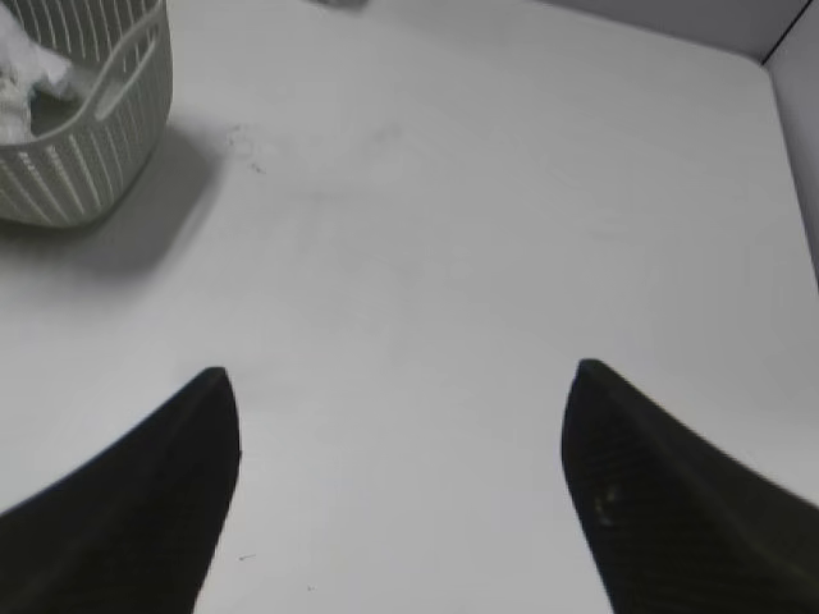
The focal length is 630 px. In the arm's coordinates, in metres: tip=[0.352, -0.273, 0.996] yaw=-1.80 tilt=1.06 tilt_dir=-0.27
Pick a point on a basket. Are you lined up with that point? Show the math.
Basket: pixel (88, 141)
Spot straight below the gripper: below the image
Gap right in the image ≈ -0.156 m
Gap up in the image ≈ 0.214 m
Image right, in the arm's axes = (cos(yaw), sin(yaw)) = (cos(-1.80), sin(-1.80)) = (-0.227, -0.974)
Image up, in the arm's axes = (-sin(yaw), cos(yaw)) = (0.974, -0.227)
Move = gap right × image right + gap up × image up = -0.156 × (-0.227, -0.974) + 0.214 × (0.974, -0.227) = (0.244, 0.103) m
Target = tip + move = (0.352, -0.273) + (0.244, 0.103) = (0.596, -0.170) m
Distance to move = √(0.244² + 0.103²) = 0.265 m
Lined up (within 0.02 m)? 0.265 ≥ 0.02, so no
